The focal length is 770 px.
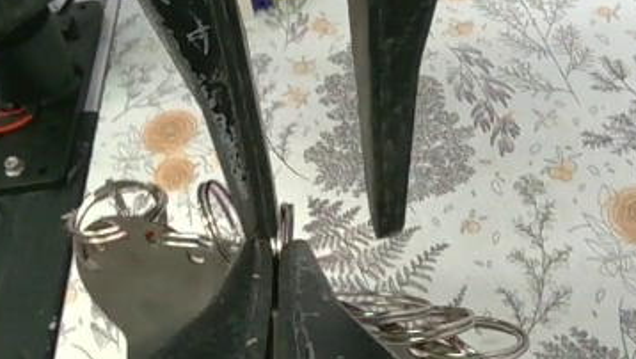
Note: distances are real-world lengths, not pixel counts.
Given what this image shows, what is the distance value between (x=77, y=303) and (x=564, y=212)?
0.286 meters

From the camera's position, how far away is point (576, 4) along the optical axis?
55.6 centimetres

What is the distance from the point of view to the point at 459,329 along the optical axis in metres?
0.397

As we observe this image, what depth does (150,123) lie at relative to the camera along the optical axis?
1.761ft

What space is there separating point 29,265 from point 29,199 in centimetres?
5.5

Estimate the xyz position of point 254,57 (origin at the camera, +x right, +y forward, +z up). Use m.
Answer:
(-0.048, 0.568, 0.091)

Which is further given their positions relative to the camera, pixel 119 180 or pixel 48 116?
pixel 48 116

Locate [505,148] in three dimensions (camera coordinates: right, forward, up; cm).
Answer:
(11.5, 48.0, 1.9)

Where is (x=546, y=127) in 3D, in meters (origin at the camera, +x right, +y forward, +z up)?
(0.141, 0.486, 0.033)

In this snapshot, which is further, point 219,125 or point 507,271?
point 507,271

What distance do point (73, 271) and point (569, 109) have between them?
324 millimetres

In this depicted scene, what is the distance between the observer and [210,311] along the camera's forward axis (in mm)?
103

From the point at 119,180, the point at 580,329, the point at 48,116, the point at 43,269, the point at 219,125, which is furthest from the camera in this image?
the point at 48,116

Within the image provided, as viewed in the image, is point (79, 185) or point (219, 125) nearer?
point (219, 125)

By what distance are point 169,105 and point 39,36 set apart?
0.101 metres

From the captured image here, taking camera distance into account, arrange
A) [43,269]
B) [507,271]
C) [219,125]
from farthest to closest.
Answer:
[43,269], [507,271], [219,125]

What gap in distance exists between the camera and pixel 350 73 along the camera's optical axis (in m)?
0.542

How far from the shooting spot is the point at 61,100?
552 millimetres

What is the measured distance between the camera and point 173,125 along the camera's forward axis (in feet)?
1.745

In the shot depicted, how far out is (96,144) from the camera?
0.530 metres

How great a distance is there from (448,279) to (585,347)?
0.077 meters

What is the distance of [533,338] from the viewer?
0.397 metres

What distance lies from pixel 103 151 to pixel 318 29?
18.4cm
